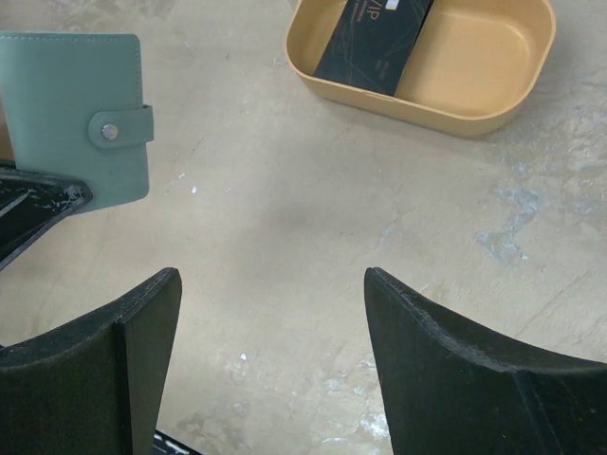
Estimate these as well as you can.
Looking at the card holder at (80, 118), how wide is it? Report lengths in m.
About 0.074 metres, judging by the image.
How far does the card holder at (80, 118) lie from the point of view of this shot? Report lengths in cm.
23.7 centimetres or so.
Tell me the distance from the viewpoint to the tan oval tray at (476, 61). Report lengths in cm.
It's 31.8 centimetres away.
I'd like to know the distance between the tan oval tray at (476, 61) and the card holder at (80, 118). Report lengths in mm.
Around 290 millimetres, point to point.
